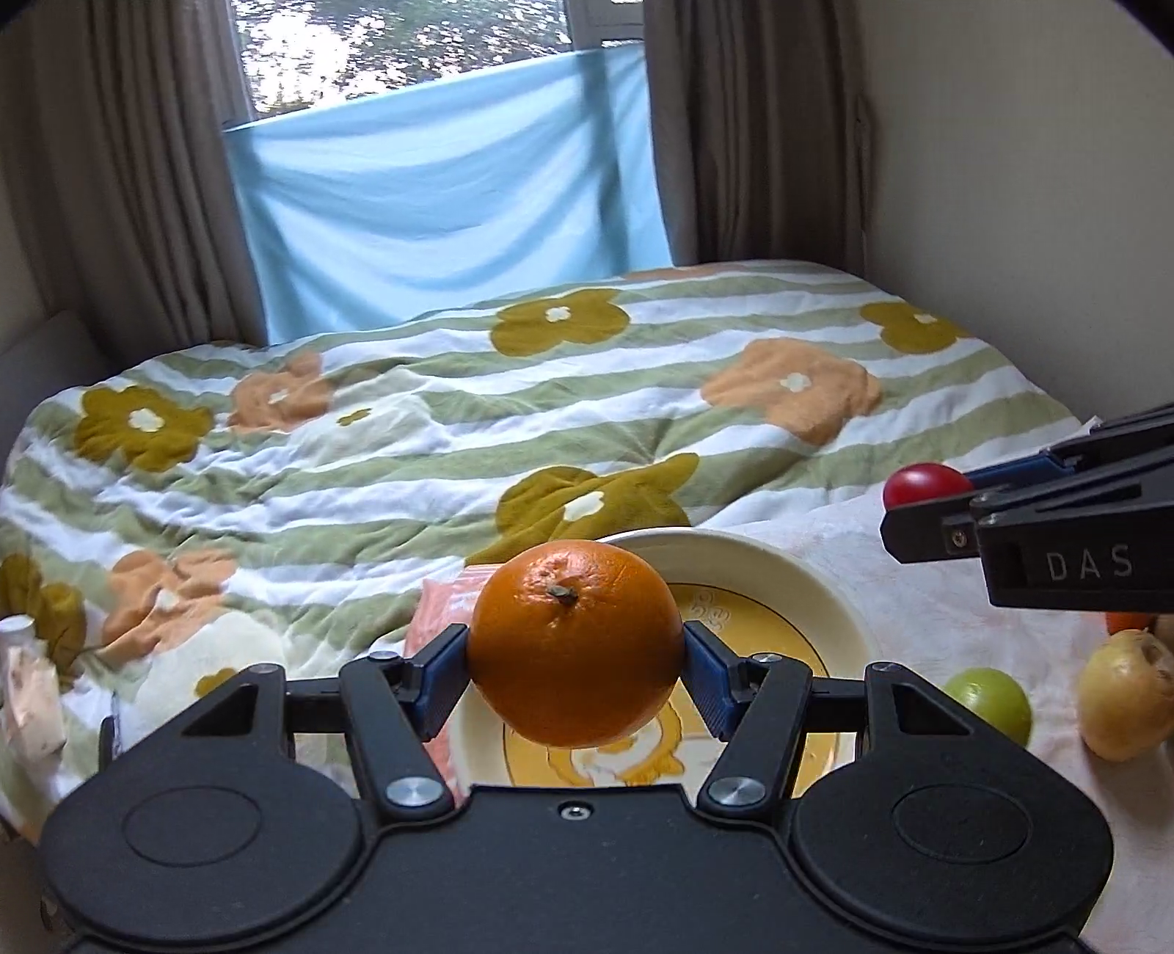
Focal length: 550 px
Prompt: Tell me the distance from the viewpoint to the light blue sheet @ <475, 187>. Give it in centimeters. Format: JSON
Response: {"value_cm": 122.9}

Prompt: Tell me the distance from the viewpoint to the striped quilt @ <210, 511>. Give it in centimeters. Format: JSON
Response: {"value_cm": 75.2}

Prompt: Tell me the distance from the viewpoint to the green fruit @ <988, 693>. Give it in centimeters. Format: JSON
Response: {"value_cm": 18.0}

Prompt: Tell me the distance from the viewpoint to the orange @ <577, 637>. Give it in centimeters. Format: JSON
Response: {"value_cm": 12.1}

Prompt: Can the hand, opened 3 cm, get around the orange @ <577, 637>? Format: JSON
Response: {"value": false}

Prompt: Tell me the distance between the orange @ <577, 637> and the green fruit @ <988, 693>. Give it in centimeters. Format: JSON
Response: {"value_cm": 19.8}

